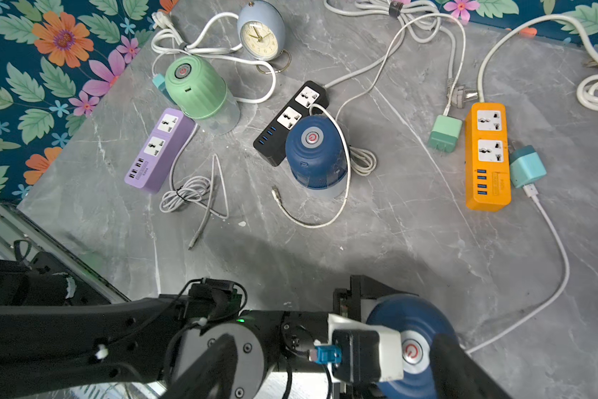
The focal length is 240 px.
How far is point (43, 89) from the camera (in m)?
0.53
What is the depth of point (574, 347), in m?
0.30
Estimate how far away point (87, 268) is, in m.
0.44
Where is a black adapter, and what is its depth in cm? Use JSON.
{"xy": [270, 142], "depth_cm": 42.2}
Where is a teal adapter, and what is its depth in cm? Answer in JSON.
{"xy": [526, 166], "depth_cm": 33.7}
